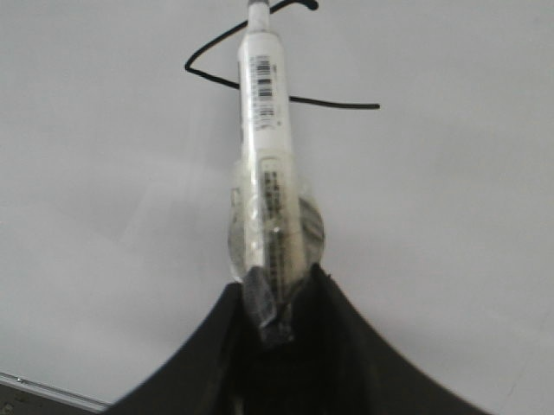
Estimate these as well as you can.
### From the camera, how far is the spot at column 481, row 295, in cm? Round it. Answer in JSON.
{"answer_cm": 22}

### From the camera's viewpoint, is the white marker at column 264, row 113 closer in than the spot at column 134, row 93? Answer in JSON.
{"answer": true}

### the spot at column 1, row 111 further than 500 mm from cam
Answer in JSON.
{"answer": false}

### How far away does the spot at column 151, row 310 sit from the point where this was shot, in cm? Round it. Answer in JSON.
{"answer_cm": 28}

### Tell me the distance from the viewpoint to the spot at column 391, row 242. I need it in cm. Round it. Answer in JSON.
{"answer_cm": 21}

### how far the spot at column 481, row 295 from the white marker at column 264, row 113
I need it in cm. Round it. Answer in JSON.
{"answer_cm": 17}

